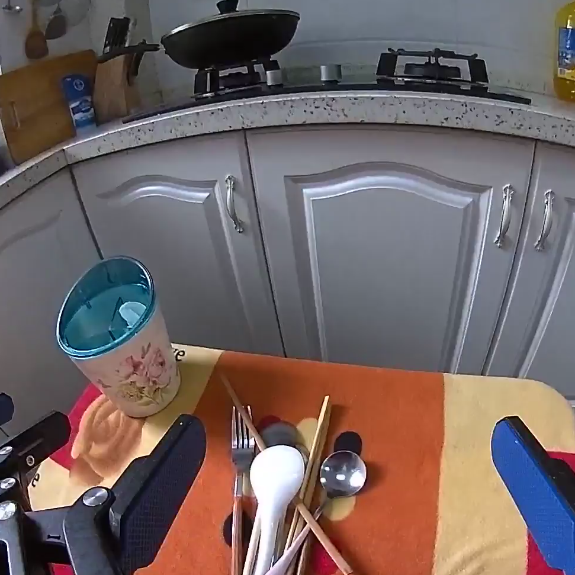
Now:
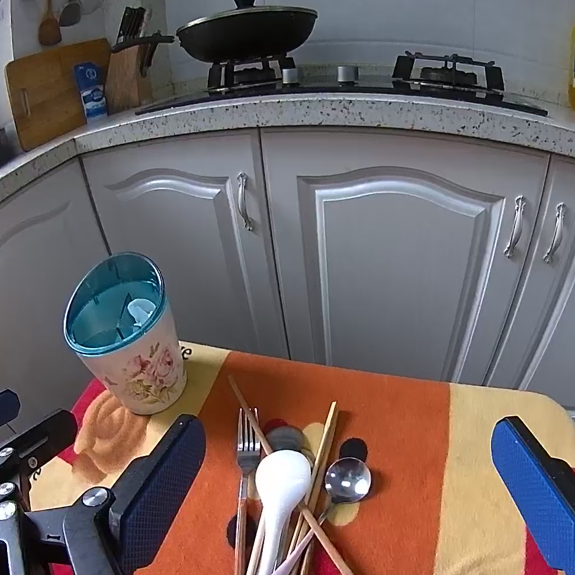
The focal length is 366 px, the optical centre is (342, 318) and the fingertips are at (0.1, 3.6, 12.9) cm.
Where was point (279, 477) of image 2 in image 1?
[273, 473]
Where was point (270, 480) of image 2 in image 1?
[264, 476]
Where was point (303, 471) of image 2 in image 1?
[297, 465]
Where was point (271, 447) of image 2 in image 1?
[265, 444]
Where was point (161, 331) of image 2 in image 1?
[152, 331]
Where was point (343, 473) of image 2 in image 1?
[338, 466]
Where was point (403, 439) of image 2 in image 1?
[398, 430]
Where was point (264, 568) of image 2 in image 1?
[261, 565]
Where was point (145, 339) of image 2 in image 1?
[136, 340]
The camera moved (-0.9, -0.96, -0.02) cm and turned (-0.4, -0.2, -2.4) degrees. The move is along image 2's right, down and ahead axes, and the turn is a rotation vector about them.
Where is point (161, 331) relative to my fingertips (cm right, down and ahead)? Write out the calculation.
In image 1: (152, 331)
Lens distortion: large, but it has little effect on this depth
Corrected for the turn = (152, 331) rotated by (0.4, 0.2, 2.4) degrees = (153, 320)
Disparity in y = 320 - 331 = -11 px
Pixels from centre = 320 - 318 = 2 px
Depth = (focal length * move down - pixels from centre * move ahead) / disparity = (366 * (-0.96) - 2 * (-0.02)) / (-11) = (-351.36 - (-0.04)) / (-11) = -351.32 / (-11) = 31.9 cm
Right of the camera: about -17.3 cm
Down from the camera: about 1.2 cm
Offset = (right, down, depth) - fingertips = (-17.3, 1.2, 31.9) - (0.1, 3.6, 12.9) = (-17.4, -2.4, 19.0) cm
Between the fingers? no
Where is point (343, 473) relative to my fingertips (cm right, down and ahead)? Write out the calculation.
In image 1: (338, 466)
Lens distortion: too large to triangulate
Estimated depth: about 29.7 cm
Right of the camera: about 0.1 cm
Down from the camera: about 13.4 cm
Offset = (right, down, depth) - fingertips = (0.1, 13.4, 29.7) - (0.1, 3.6, 12.9) = (0.0, 9.8, 16.8) cm
Between the fingers? no
